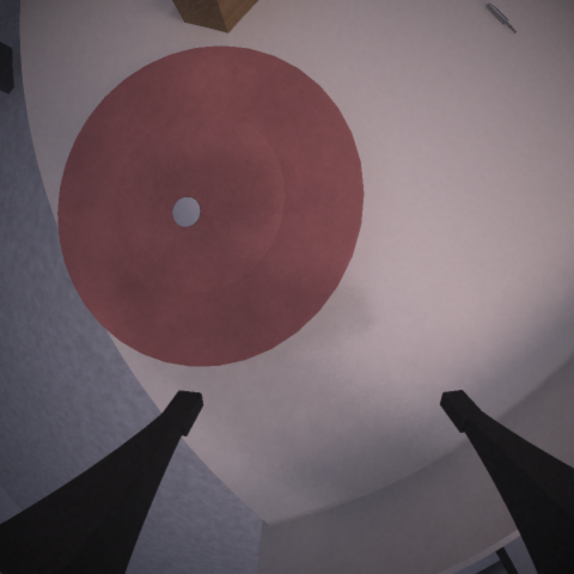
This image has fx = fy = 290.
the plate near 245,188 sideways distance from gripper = Left 4.6 centimeters.
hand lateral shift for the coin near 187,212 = Left 8.6 centimeters.
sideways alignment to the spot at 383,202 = Right 4.5 centimeters.
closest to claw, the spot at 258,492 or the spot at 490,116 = The spot at 258,492.
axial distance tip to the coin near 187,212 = 8.5 centimeters.
